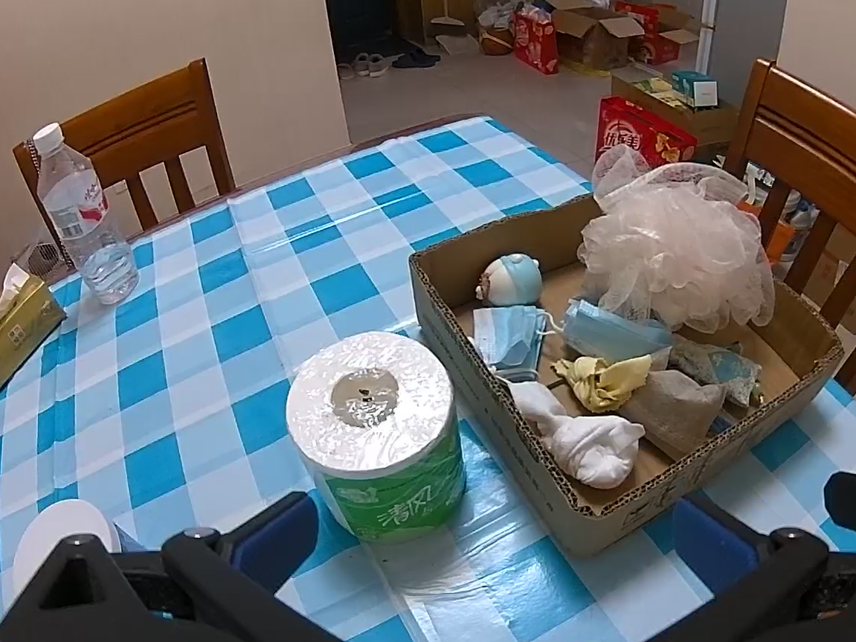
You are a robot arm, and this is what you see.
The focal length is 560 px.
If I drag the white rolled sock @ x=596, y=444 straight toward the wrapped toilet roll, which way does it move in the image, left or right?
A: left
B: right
A
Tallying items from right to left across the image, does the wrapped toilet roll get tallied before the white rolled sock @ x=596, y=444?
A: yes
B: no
B
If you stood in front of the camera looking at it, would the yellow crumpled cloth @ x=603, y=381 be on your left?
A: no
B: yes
B
